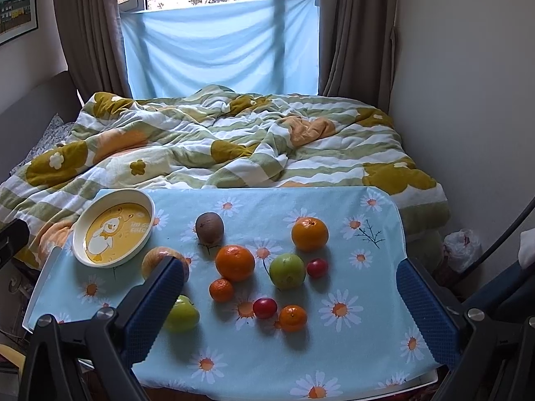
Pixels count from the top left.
**Check whether the green apple located at (286,268) measures more than 2.3 centimetres from side to side. Write 1 for yes and 0 for no.**
1

**Which one is closer to the lens, the green apple located at (286,268) or the white oval bowl, in this image?**
The green apple.

**how far apart the white oval bowl located at (117,197) and the green apple located at (286,268)
Say it as you would aloud.**
Forty centimetres.

